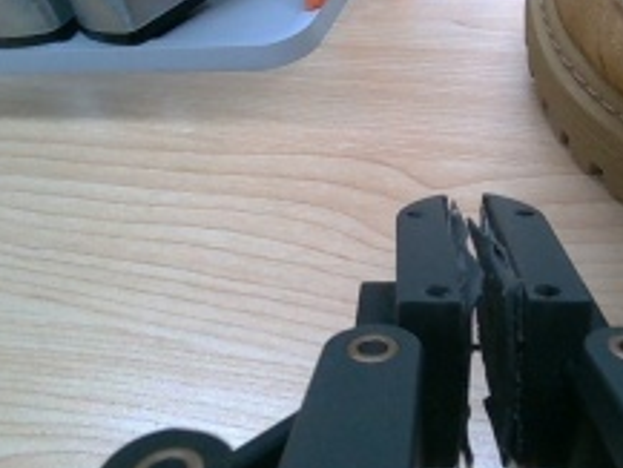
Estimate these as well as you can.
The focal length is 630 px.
[INFO] more remote of pixel (x=409, y=457) and pixel (x=219, y=142): Pixel (x=219, y=142).
[INFO] pixel (x=21, y=81) depth (from camera): 34.8 centimeters.
[INFO] 3D distance between pixel (x=110, y=323) and pixel (x=409, y=457): 16.9 centimeters.
